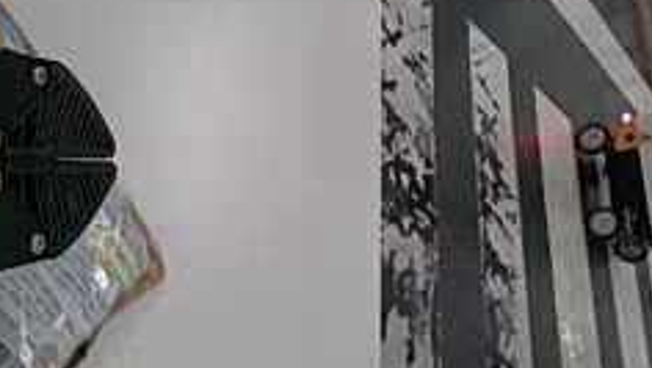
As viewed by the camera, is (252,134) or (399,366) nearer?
(252,134)

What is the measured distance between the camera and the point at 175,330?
336 millimetres

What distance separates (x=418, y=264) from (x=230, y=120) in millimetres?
1644

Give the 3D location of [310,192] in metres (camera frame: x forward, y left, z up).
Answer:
(0.452, 0.012, -0.006)

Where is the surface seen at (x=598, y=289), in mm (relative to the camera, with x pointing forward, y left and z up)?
(3352, -1474, -568)

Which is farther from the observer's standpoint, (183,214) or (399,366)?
(399,366)

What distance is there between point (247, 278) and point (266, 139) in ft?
0.33

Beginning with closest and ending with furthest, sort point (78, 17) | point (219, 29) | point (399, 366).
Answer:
point (78, 17) < point (219, 29) < point (399, 366)

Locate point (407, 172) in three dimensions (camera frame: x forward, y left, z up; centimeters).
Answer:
(203.7, -27.0, 3.9)

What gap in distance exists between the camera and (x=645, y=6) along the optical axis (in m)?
6.25

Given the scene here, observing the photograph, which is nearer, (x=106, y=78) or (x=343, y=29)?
(x=106, y=78)

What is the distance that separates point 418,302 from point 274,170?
1588mm

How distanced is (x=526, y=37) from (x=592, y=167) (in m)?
0.99

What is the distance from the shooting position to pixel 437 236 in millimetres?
2108

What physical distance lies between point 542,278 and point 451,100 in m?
0.97

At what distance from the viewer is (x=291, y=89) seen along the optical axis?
18.02 inches

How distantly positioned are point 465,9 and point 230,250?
2566 millimetres

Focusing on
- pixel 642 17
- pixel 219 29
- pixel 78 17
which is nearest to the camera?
pixel 78 17

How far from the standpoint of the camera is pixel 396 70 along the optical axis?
6.946 ft

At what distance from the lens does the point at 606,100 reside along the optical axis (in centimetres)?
439.9

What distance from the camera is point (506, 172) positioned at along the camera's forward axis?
8.869 feet

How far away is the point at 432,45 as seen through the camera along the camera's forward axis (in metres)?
2.38

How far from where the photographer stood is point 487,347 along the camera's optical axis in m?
2.24
